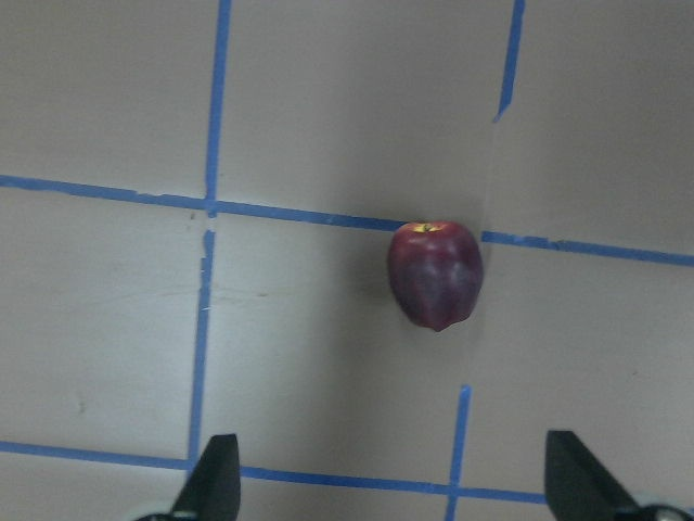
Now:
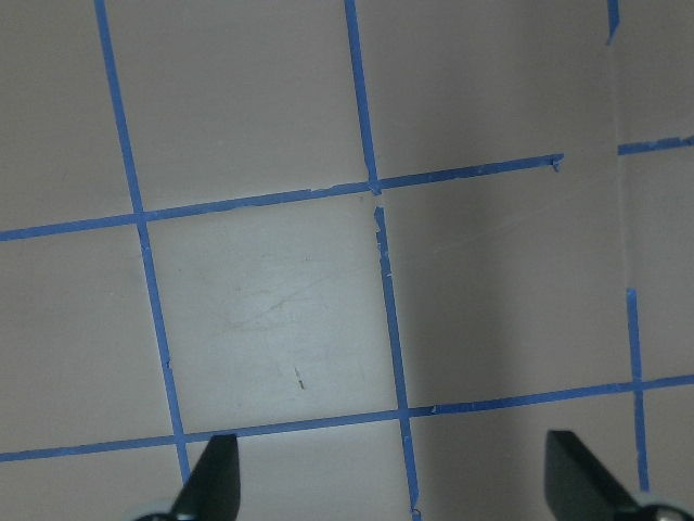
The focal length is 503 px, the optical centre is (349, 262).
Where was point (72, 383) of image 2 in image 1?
out of view
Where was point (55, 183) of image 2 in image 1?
out of view
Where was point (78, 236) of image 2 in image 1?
out of view
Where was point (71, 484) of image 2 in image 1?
out of view
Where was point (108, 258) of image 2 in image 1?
out of view
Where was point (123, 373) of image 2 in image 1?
out of view
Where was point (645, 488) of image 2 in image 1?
out of view
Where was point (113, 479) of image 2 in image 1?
out of view
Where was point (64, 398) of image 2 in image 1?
out of view
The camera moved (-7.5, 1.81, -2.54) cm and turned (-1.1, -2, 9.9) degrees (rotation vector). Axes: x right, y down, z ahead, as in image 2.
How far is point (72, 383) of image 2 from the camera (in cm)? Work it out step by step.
Same point in image 1: out of view, so can't triangulate
Depth ≈ 53.3 cm
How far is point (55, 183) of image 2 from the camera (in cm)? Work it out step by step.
Same point in image 1: out of view, so can't triangulate
Depth ≈ 50.5 cm
